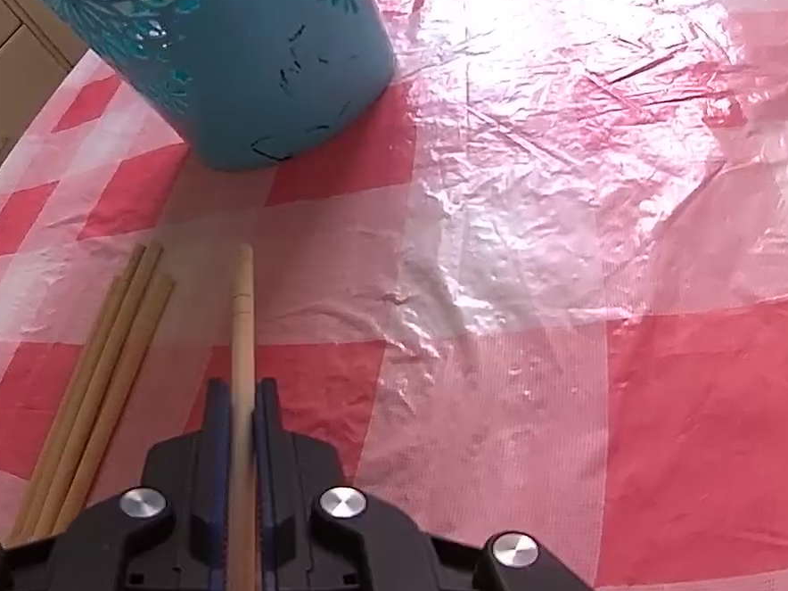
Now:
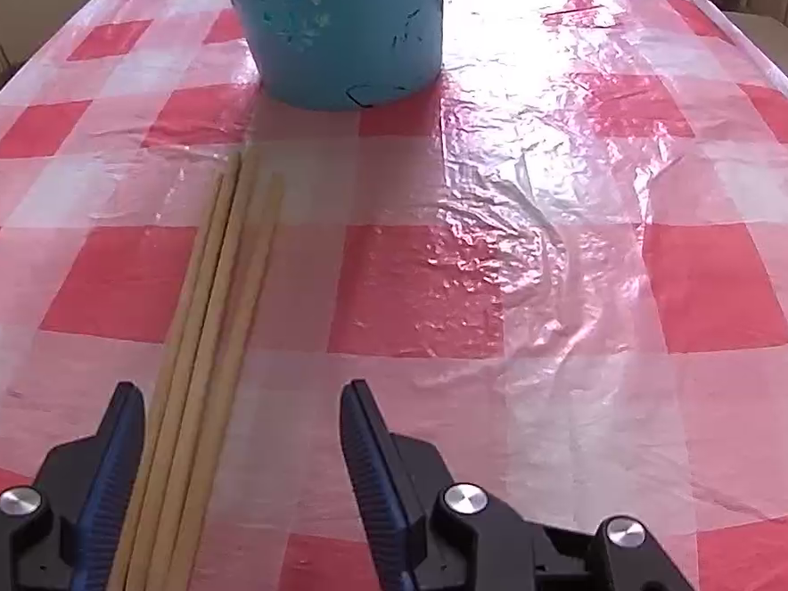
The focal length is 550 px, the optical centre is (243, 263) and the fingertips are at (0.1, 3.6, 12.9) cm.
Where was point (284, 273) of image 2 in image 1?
[137, 414]
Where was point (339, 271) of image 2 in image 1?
[187, 415]
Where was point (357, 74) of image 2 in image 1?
[256, 124]
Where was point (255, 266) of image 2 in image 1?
[116, 403]
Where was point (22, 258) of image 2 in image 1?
out of view
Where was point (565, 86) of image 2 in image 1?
[551, 72]
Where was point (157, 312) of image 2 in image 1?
[33, 449]
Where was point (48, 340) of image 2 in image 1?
out of view
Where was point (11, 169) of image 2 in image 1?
out of view
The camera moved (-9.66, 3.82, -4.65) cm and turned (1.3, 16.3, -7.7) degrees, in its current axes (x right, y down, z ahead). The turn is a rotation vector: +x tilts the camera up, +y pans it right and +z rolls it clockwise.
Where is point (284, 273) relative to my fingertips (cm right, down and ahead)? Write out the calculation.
Same point in image 1: (137, 414)
Lens distortion: small
With the camera's turn undone = (137, 414) rotated by (-1.3, -16.3, 7.7) degrees = (-64, 416)
Disparity in x = -64 - 284 = -348 px
Pixels from centre = -64 - 243 = -307 px
Depth = (focal length * move right - pixels from centre * move ahead) / disparity = (550 * (-9.66) - (-307) * (-4.65)) / (-348) = (-5313 - 1427.55) / (-348) = -6740.55 / (-348) = 19.4 cm
Right of the camera = (x - centre x) * depth / focal length = (284 - 243) * 19.4 / 550 = 1.4 cm
Down from the camera = (y - centre y) * depth / focal length = (273 - 263) * 19.4 / 550 = 0.4 cm
Offset = (right, down, depth) - fingertips = (1.4, 0.4, 19.4) - (0.1, 3.6, 12.9) = (1.3, -3.2, 6.5) cm
Would closing now pinch that exact spot? no
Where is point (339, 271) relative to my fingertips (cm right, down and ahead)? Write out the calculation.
Same point in image 1: (187, 415)
Lens distortion: small
With the camera's turn undone = (187, 415) rotated by (-1.3, -16.3, 7.7) degrees = (-4, 420)
Disparity in x = -4 - 339 = -343 px
Pixels from centre = -4 - 243 = -247 px
Depth = (focal length * move right - pixels from centre * move ahead) / disparity = (550 * (-9.66) - (-247) * (-4.65)) / (-343) = (-5313 - 1148.55) / (-343) = -6461.55 / (-343) = 18.8 cm
Right of the camera = (x - centre x) * depth / focal length = (339 - 243) * 18.8 / 550 = 3.3 cm
Down from the camera = (y - centre y) * depth / focal length = (271 - 263) * 18.8 / 550 = 0.3 cm
Offset = (right, down, depth) - fingertips = (3.3, 0.3, 18.8) - (0.1, 3.6, 12.9) = (3.2, -3.3, 5.9) cm
Would closing now pinch that exact spot? no
